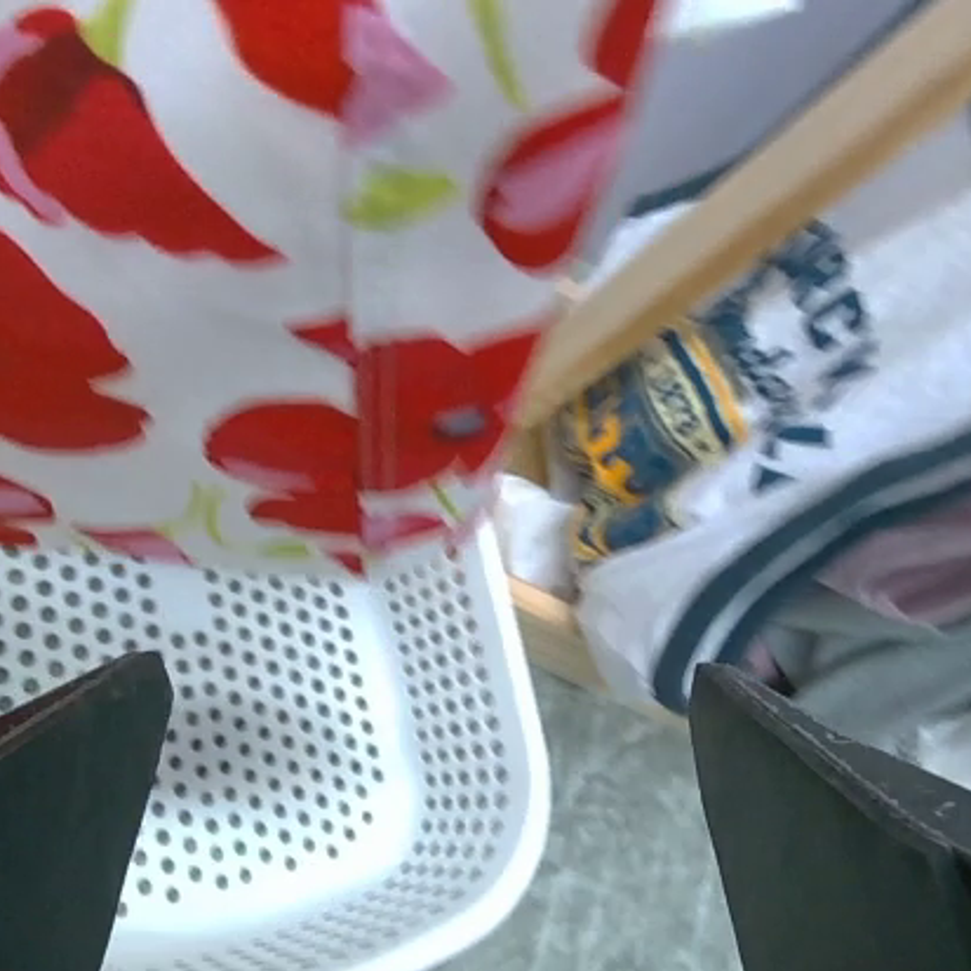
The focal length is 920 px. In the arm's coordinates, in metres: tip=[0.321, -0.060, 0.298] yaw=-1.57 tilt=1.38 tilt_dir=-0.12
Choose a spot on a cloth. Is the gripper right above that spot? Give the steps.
Cloth: pixel (170, 280)
Spot straight below the gripper: (65, 874)
Gap right in the picture ≈ -0.054 m, ignoring height (the point only appears right of the landing spot because of the viewpoint)
Gap up in the picture ≈ 0.041 m
Picture right, in the arm's axes = (cos(yaw), sin(yaw)) = (cos(-1.57), sin(-1.57)) = (0.001, -1.000)
Picture up, in the arm's axes = (-sin(yaw), cos(yaw)) = (1.000, 0.001)
Move = gap right × picture right + gap up × picture up = -0.054 × (0.001, -1.000) + 0.041 × (1.000, 0.001) = (0.041, 0.054) m
Target = tip + move = (0.321, -0.060) + (0.041, 0.054) = (0.362, -0.006) m
Length of the move = √(0.041² + 0.054²) = 0.068 m
Lined up (within 0.02 m)? 0.068 ≥ 0.02, so no
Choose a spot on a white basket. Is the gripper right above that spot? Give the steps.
White basket: pixel (349, 821)
Spot straight below the gripper: (65, 874)
Gap right in the picture ≈ 0.120 m
Gap up in the picture ≈ 0.034 m
Picture right, in the arm's axes = (cos(yaw), sin(yaw)) = (cos(-1.57), sin(-1.57)) = (0.001, -1.000)
Picture up, in the arm's axes = (-sin(yaw), cos(yaw)) = (1.000, 0.001)
Move = gap right × picture right + gap up × picture up = 0.120 × (0.001, -1.000) + 0.034 × (1.000, 0.001) = (0.034, -0.120) m
Target = tip + move = (0.321, -0.060) + (0.034, -0.120) = (0.355, -0.180) m
Length of the move = √(0.034² + (-0.120)²) = 0.125 m
Lined up (within 0.02 m)? 0.125 ≥ 0.02, so no
